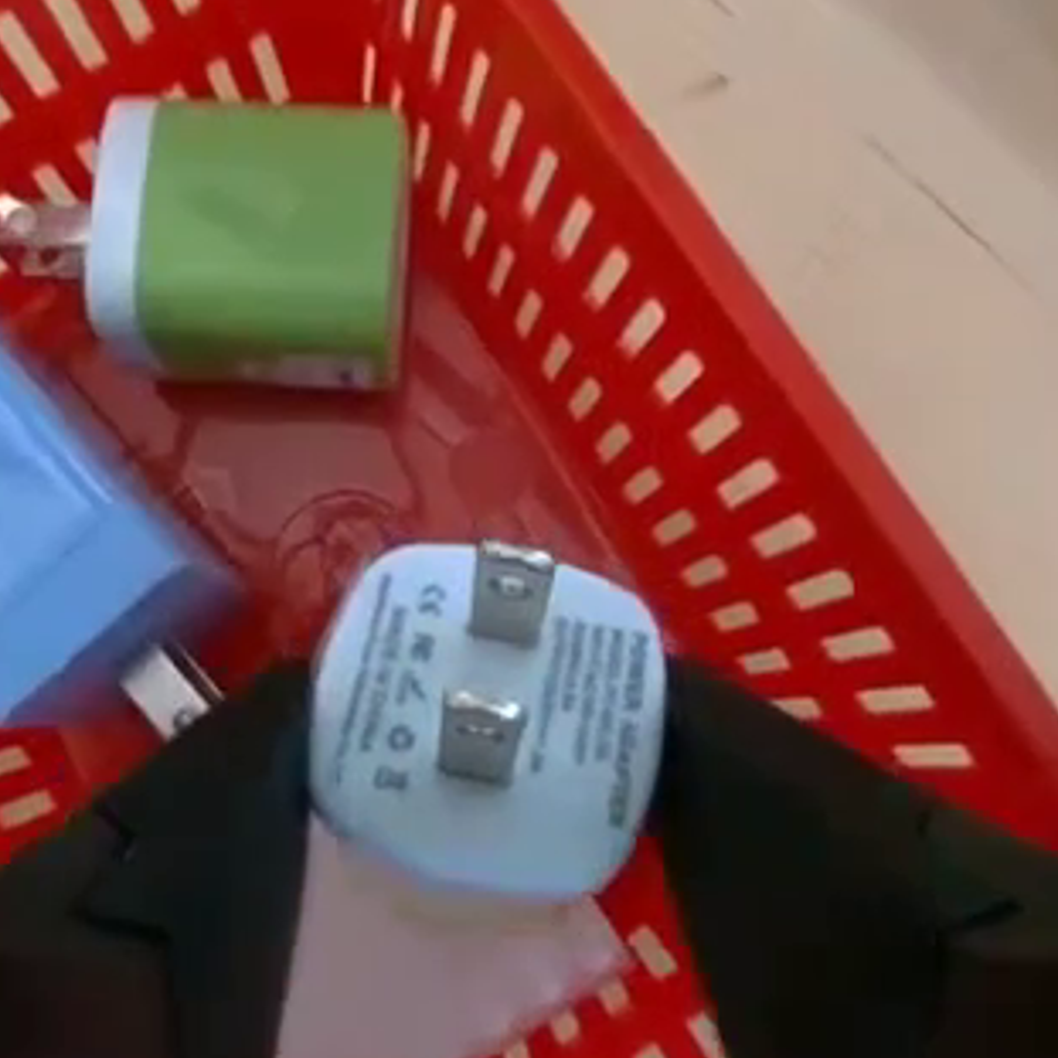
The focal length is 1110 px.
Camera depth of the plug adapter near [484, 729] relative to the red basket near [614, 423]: closer.
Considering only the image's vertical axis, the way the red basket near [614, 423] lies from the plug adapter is up.
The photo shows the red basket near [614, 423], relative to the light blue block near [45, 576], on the right.
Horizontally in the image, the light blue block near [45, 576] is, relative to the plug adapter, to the left.
